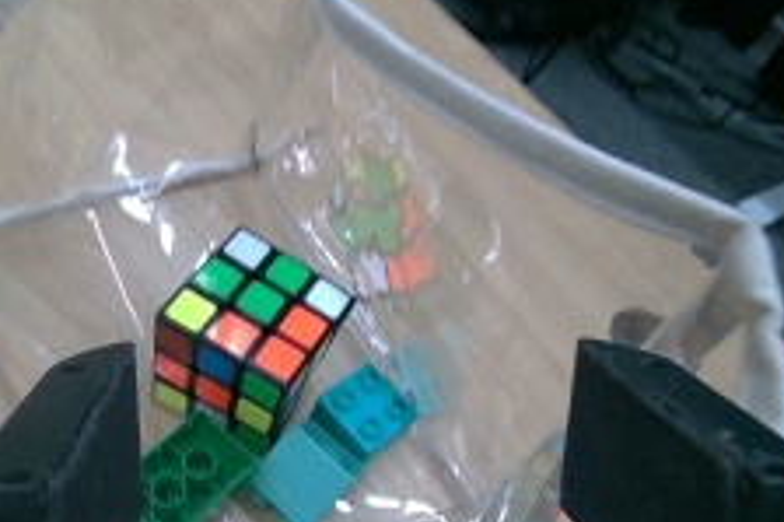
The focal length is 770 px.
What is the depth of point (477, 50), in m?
0.520
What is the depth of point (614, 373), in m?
0.090
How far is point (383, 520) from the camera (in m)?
0.312
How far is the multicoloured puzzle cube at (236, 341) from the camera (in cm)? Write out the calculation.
Real size ~ 6.8 cm
Opposite edges: (199, 409), (285, 256)
Size in the image = sqrt((285 - 199)**2 + (409 - 256)**2) = 176 px
Distance from the camera = focal length * real size / size in the image = 770 * 6.8 / 176 = 29.8 cm
